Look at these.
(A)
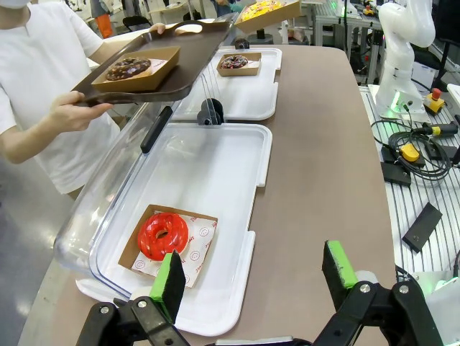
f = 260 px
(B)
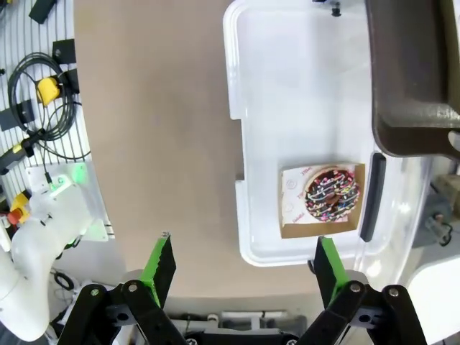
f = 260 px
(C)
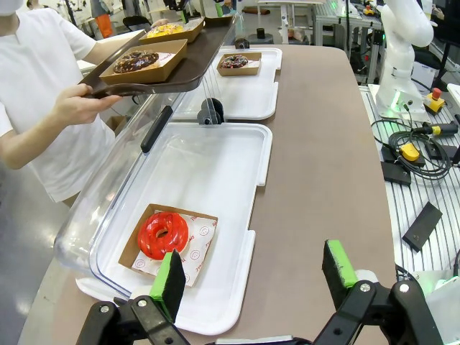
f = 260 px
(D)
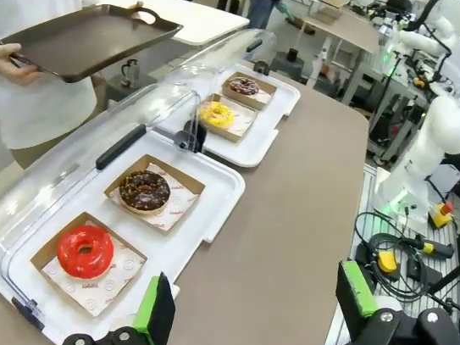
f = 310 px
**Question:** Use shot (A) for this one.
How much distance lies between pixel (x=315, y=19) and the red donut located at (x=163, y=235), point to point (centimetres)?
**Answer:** 235.7

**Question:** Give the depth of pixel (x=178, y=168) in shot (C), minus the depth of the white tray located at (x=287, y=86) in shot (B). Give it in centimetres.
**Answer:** 20.4

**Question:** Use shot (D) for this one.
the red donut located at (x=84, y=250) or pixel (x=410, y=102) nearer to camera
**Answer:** red donut located at (x=84, y=250)

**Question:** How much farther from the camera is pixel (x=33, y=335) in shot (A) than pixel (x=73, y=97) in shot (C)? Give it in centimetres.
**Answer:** 66.2

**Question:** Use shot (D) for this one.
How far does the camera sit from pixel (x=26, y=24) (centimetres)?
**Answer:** 53.8

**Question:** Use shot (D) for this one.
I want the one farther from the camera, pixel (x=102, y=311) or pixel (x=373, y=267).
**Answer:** pixel (x=373, y=267)

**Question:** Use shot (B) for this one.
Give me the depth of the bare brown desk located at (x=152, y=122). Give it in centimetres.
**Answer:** 40.1

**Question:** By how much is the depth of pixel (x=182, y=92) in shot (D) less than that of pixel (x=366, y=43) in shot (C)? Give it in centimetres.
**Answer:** 178.7

